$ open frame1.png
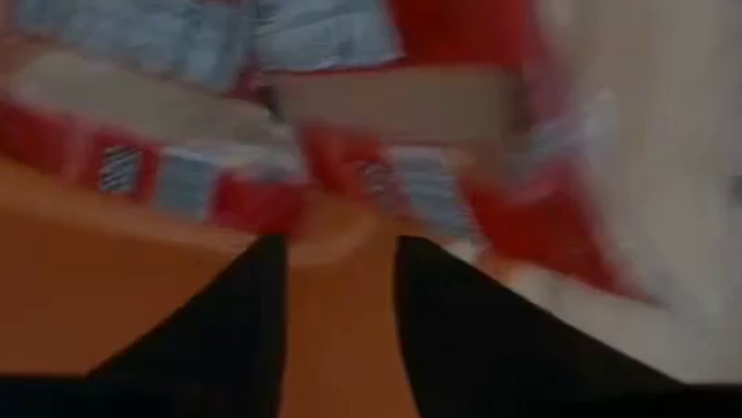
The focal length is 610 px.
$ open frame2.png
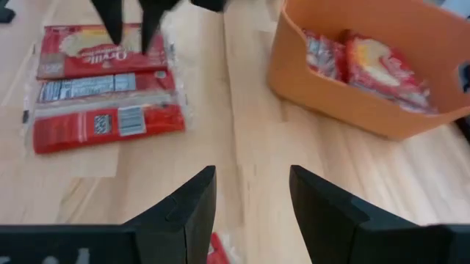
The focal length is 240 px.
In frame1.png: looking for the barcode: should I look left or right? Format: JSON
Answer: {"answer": "left"}
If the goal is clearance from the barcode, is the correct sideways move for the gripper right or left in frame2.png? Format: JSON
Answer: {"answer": "right"}
